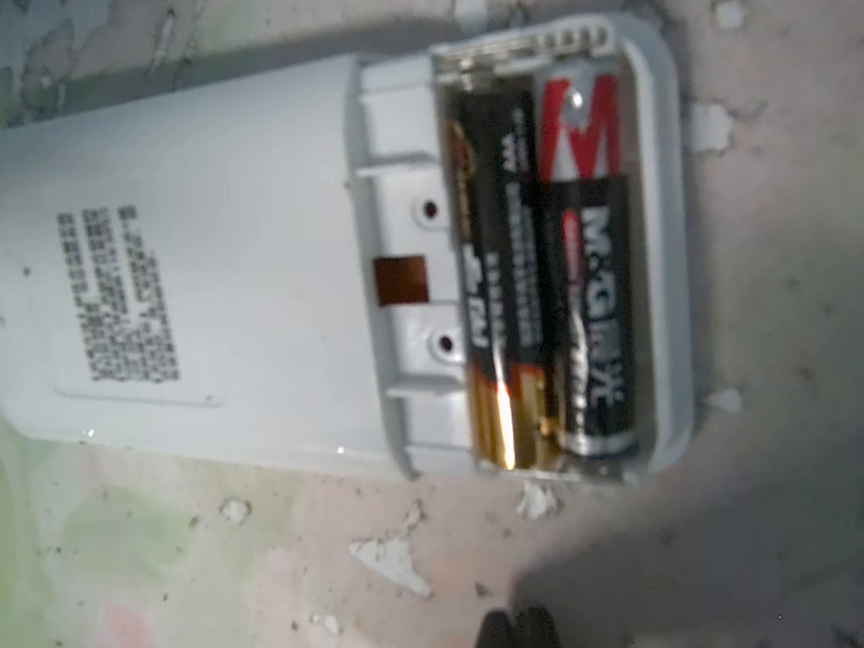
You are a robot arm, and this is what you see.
Tell me the distance between the camera and the battery seen at (577, 94). Use centimeters. Tell me briefly.
=> It's about 6.8 cm away.
Need the battery seen at (577, 94)'s length. Use centimeters. Tell me briefly.
=> 4.3 cm, roughly.
